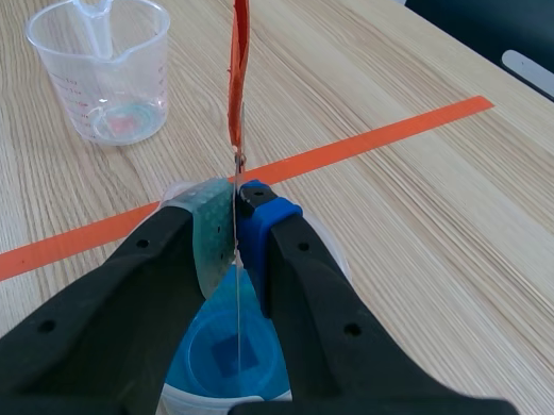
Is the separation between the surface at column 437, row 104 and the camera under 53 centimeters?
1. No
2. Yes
2.

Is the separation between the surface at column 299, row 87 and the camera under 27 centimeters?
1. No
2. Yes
1.

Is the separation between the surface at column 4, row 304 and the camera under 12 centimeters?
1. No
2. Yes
1.

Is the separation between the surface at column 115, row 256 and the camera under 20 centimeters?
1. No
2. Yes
2.

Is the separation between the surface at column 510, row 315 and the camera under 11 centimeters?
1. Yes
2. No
2.

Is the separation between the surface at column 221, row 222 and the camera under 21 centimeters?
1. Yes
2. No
1.

